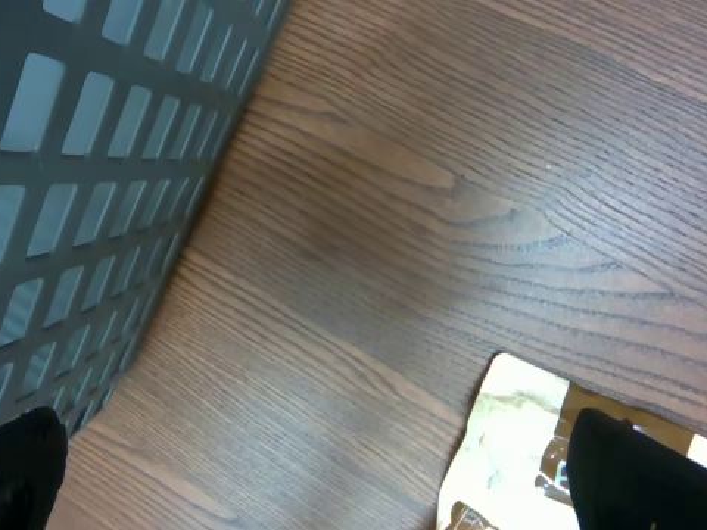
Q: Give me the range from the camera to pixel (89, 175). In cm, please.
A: 15.5 cm or so.
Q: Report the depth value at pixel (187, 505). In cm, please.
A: 35.1 cm.
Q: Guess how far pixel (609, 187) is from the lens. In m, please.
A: The camera is 0.274 m from pixel (609, 187).
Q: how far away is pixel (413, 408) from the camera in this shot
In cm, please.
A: It's 31.0 cm away.
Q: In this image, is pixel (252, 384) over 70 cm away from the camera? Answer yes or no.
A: no
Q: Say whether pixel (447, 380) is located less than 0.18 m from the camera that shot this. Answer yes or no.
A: no
